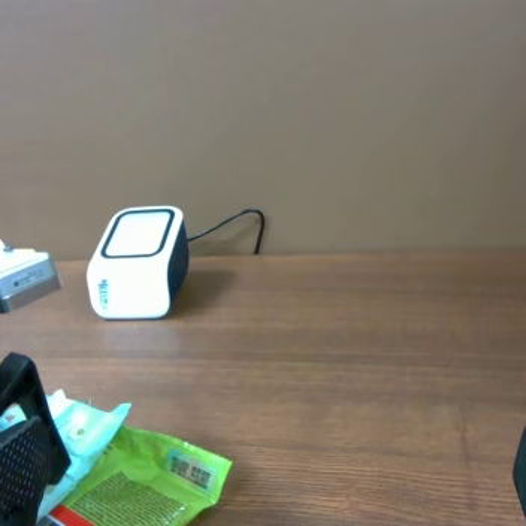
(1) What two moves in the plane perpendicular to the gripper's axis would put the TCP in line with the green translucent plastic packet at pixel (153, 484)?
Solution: The gripper should go 7.9 cm to the left and 17.1 cm down.
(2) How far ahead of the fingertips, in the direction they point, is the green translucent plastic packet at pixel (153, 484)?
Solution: 13.9 cm.
